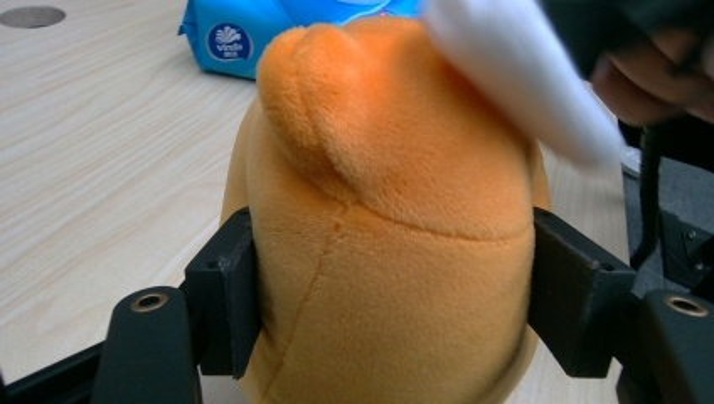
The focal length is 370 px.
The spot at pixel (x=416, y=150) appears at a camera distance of 6.5 cm.
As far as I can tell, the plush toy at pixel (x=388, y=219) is 6.6 cm from the camera.
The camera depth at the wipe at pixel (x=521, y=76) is 7.3 cm.
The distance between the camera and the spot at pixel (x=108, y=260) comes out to 17.9 cm.
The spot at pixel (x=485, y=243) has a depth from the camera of 6.9 cm.
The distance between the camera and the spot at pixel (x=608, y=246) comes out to 23.1 cm.
